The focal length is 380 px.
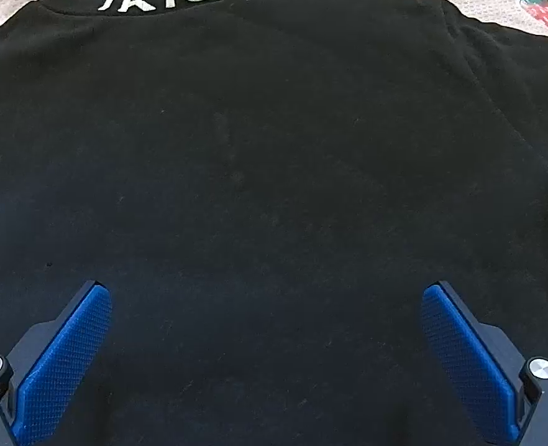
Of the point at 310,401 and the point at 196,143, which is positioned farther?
the point at 196,143

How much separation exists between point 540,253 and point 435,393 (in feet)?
0.262

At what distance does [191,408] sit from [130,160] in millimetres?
102

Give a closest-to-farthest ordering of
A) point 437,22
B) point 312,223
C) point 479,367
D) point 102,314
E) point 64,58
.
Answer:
1. point 479,367
2. point 102,314
3. point 312,223
4. point 64,58
5. point 437,22

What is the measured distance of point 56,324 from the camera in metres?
0.086

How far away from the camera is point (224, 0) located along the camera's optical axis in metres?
0.194

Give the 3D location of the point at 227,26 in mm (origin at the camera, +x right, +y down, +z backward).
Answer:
(-25, -105, -185)

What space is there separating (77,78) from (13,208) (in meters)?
0.075

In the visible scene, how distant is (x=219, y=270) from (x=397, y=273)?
0.220 feet

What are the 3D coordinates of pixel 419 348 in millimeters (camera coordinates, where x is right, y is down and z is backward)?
(53, 47, -129)

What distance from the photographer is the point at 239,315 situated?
0.432 ft

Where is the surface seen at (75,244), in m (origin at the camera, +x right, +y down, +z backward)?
(-0.079, 0.010, -0.138)

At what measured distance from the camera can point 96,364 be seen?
0.119 meters

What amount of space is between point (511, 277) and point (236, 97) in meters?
0.146

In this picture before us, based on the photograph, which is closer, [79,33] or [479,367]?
[479,367]

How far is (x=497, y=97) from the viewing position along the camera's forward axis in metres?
0.175

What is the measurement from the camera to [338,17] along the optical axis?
0.190 metres

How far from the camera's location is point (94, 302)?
103 mm

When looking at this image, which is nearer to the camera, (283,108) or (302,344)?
(302,344)

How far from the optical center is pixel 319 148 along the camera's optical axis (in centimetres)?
15.9

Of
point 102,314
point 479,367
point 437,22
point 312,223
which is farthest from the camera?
point 437,22

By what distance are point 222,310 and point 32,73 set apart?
6.47 inches

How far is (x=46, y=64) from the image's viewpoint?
0.171 m
